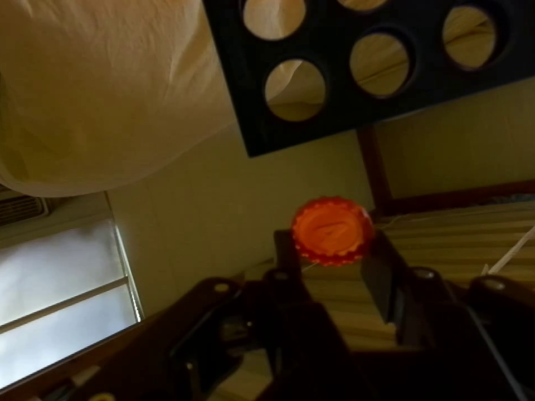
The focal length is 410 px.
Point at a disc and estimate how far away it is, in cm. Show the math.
Pixel: (331, 230)
Opposite edges: (291, 231), (374, 231)
Apparent size = 374 - 291 = 83 px
True size ≈ 3.2 cm
Distance from the camera = focal length * true size / apparent size = 410 * 3.2 / 83 = 15.8 cm
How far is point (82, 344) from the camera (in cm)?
120.3
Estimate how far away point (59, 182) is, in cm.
52.1
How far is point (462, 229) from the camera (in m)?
1.404
